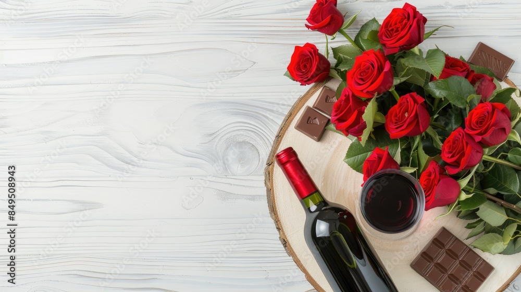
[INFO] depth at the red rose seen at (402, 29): 46.4 centimetres
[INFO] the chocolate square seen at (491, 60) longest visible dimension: 5.3 centimetres
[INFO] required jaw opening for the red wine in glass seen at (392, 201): 6.5 centimetres
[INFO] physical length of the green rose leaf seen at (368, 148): 6.1 centimetres
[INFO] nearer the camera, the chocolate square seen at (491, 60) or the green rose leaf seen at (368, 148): the green rose leaf
